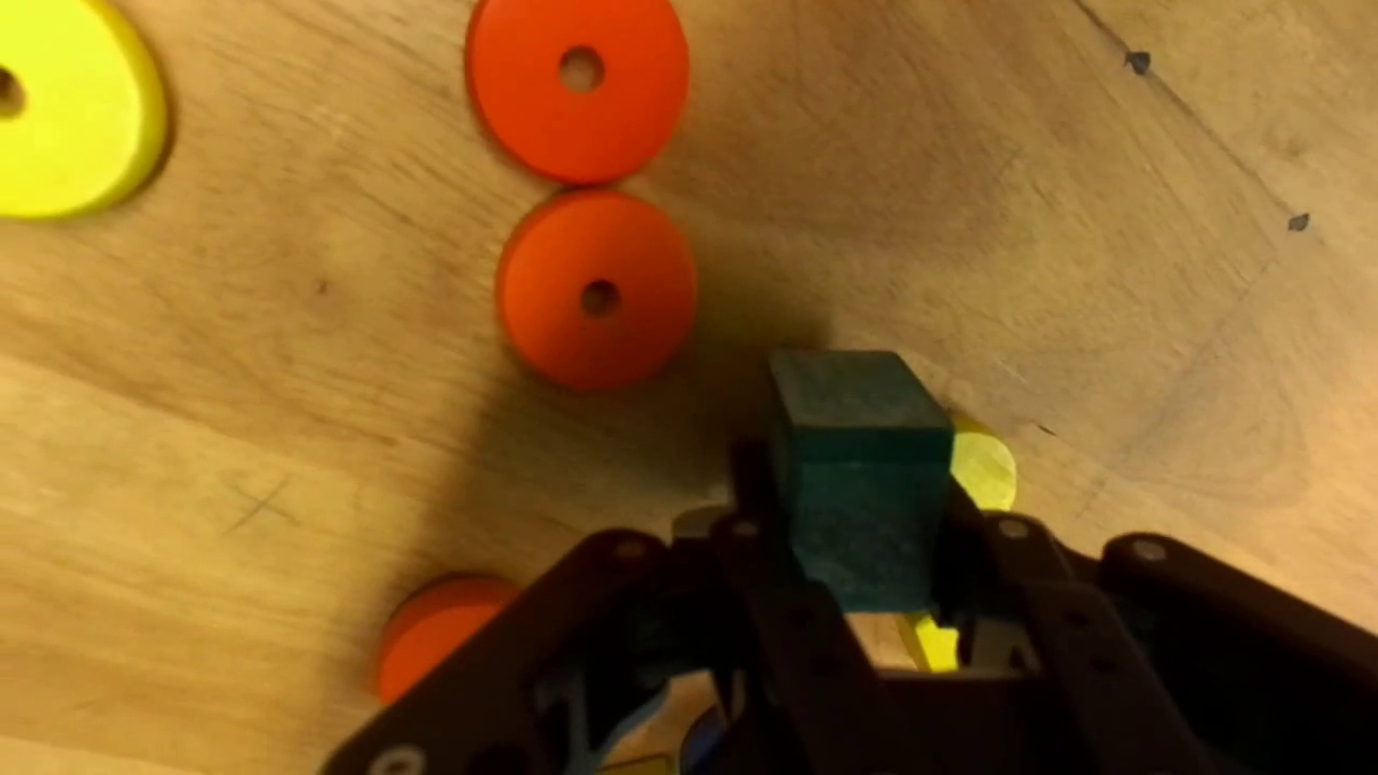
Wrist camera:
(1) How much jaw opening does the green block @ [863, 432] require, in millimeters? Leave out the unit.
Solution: 29
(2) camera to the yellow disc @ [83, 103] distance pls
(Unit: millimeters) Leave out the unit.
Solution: 113
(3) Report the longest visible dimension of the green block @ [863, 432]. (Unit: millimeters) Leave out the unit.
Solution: 50
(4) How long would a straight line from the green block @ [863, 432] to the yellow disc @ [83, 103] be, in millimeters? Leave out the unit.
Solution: 127
